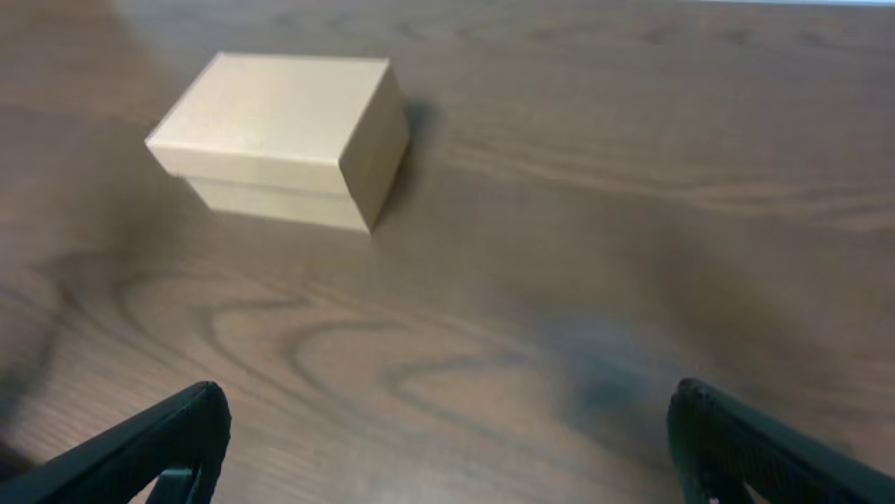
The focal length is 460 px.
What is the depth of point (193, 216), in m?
0.487
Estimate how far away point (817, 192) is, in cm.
39.9
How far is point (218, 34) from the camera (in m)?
0.691
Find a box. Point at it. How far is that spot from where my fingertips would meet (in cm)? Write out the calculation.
Where the fingertips would meet: at (442, 417), depth ≈ 9.5 cm
Box: at (281, 133), depth ≈ 38.3 cm
Forward = object depth − fingertip depth = 38.3 − 9.5 = 28.8 cm
Right of the fingertips ≈ -13.7 cm
Down from the fingertips ≈ -13.3 cm
Distance = √(forward² + right² + down²) = √(28.8² + (-13.7)² + (-13.3)²) = 34.6 cm
